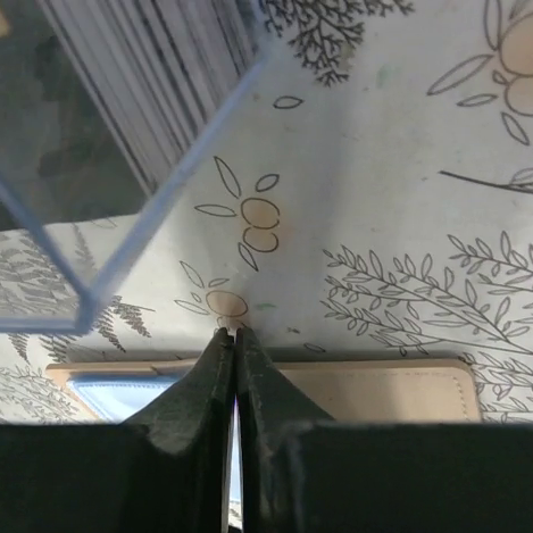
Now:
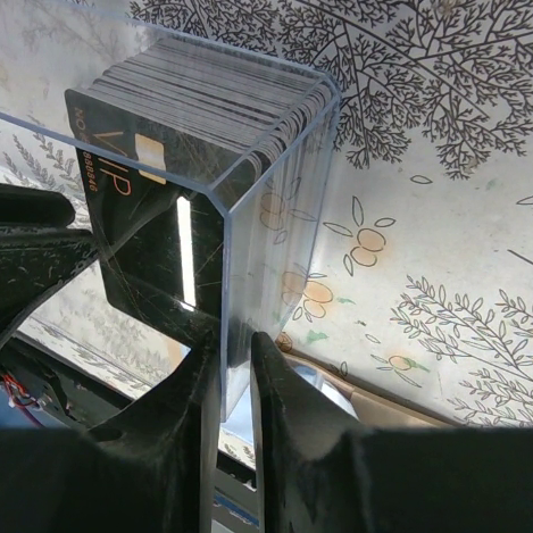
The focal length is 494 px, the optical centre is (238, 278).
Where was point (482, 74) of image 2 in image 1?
out of view
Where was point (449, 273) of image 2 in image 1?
[374, 231]
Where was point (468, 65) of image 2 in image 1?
out of view
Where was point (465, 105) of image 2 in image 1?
out of view
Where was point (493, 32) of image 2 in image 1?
out of view
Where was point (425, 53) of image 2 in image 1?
out of view
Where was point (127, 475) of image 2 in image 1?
on the gripper
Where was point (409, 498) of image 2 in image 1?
on the gripper
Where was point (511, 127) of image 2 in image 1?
out of view
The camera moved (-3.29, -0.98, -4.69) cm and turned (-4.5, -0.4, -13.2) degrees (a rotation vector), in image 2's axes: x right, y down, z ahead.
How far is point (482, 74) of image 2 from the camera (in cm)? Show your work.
In image 1: out of view, so can't triangulate
Depth ≈ 11.2 cm
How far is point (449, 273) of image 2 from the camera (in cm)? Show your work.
In image 1: (374, 231)
Lens distortion: small
With the camera's turn undone = (374, 231) rotated by (4.5, 0.4, 13.2) degrees = (390, 225)
Disparity in x = 390 - 449 = -59 px
Pixels from centre = 390 - 238 = 152 px
Depth = (focal length · move right - pixels from centre · move ahead) / disparity = (494 · (-3.29) - 152 · (-4.69)) / (-59) = (-1625.26 - (-712.88)) / (-59) = -912.38 / (-59) = 15.5 cm
